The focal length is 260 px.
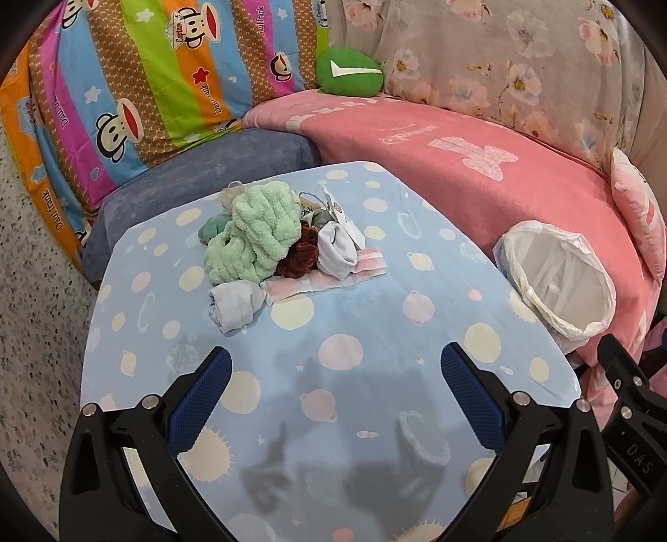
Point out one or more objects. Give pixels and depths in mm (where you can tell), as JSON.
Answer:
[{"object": "green fluffy cloth", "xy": [254, 237], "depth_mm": 281}, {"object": "dark red scrunchie", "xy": [298, 256], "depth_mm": 311}, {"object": "white sock", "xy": [335, 250], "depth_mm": 310}, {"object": "striped cartoon sheet", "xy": [137, 79]}, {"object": "blue spotted table", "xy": [333, 400], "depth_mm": 233}, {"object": "grey rolled cloth", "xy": [235, 304], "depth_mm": 272}]

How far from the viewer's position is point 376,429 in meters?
0.211

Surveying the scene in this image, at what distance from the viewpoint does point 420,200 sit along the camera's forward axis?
470mm

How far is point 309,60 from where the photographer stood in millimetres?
960

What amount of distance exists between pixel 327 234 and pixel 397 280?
112 mm

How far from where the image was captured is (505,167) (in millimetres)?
513

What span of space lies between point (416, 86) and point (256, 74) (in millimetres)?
752

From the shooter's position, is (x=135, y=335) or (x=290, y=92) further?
(x=290, y=92)

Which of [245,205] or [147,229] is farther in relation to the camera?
[147,229]

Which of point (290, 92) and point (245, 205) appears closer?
point (245, 205)

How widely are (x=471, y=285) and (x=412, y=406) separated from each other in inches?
7.48

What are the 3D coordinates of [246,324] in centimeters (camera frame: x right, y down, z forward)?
(-10.7, 6.6, 29.6)

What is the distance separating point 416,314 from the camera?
11.70 inches

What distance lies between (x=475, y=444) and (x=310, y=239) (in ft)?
0.996

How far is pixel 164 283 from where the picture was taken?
34.7cm

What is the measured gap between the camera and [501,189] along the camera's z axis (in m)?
0.441

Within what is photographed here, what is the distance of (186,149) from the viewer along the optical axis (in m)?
0.818

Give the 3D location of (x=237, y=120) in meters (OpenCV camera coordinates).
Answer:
(-0.426, -0.662, 0.936)
